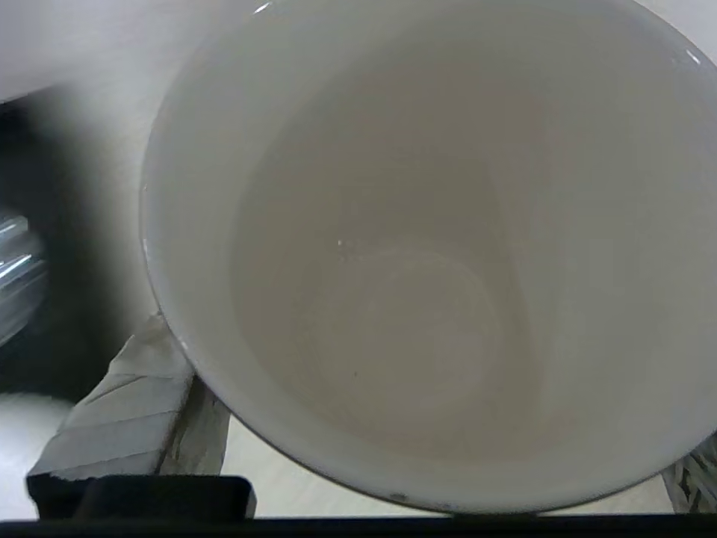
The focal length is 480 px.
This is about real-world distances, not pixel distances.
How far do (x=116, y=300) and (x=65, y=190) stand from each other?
0.174ft

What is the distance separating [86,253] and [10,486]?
8.6 centimetres

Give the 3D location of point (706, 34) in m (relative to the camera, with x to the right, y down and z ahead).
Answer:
(0.186, -0.126, 0.243)

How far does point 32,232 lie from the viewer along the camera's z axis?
0.200m

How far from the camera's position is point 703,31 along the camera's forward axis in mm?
244

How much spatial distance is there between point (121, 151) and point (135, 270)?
55 mm

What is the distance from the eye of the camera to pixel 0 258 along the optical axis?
0.197 meters

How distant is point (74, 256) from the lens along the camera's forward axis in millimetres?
197

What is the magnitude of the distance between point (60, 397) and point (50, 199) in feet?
0.265

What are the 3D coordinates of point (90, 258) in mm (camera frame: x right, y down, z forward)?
(-107, -4, 197)

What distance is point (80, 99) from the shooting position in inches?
8.55

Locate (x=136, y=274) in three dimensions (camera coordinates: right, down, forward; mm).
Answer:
(-89, 2, 197)

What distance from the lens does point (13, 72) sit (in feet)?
0.726

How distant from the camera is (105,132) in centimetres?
21.3

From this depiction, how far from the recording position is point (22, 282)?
194 millimetres

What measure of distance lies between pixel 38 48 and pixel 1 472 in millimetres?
182

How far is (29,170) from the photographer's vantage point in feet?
0.679
